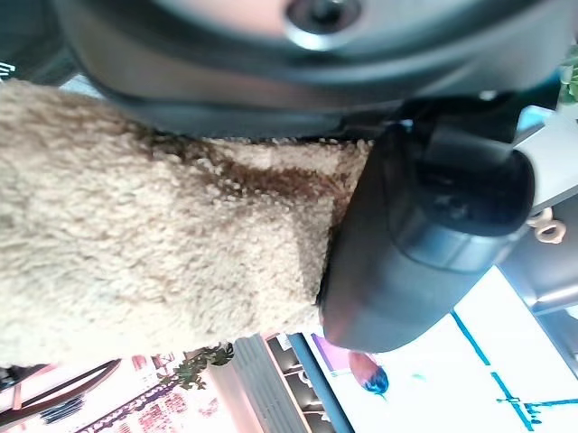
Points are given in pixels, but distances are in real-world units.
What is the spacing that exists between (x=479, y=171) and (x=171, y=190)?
82 millimetres

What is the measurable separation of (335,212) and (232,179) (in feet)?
0.12

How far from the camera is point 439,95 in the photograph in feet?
0.18

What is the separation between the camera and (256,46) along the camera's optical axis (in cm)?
4.8

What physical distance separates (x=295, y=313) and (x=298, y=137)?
2.53 inches

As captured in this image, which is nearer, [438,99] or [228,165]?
[438,99]

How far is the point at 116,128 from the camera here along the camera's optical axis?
73mm

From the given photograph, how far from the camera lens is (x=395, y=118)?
6.5 centimetres

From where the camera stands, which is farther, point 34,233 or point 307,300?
point 307,300

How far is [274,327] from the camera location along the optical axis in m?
0.10

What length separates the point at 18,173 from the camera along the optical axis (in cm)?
6.5

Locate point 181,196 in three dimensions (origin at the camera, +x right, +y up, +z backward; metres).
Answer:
(-0.036, 0.009, -0.082)

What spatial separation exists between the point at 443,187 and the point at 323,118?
0.03 meters

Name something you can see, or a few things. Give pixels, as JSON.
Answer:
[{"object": "cloth", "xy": [153, 234]}]

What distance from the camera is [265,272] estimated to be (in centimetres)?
9.5

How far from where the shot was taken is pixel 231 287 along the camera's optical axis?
0.09 m

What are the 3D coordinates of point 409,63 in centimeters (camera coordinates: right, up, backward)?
(1.9, 2.9, -4.9)
